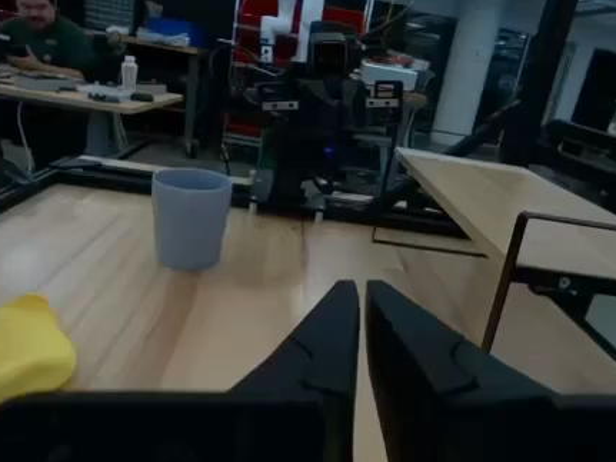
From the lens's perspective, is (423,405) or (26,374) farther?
(26,374)

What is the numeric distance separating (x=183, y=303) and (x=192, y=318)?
0.026 meters

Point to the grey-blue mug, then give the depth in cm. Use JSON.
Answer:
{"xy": [190, 218], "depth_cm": 50.6}

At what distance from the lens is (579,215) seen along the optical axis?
0.459 metres

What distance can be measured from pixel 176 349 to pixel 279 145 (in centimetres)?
40.8

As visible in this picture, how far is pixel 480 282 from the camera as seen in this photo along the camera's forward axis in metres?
0.626

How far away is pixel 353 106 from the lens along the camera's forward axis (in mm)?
580

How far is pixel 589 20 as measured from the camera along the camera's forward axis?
401.9cm

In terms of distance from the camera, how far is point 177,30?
4.051 meters

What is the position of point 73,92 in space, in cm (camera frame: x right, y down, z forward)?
(-99.3, -58.9, 198.8)

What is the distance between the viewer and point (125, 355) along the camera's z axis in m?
0.370

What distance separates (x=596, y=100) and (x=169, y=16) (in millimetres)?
3926

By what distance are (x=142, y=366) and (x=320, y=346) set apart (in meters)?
0.329

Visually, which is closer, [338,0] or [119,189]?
[119,189]

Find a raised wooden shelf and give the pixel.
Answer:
(538,209)

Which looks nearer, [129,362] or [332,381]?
[332,381]

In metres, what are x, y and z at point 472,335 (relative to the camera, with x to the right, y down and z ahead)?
(0.176, 0.111, 0.488)

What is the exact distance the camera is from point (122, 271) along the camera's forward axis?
0.491 meters

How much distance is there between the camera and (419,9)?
4.126 meters
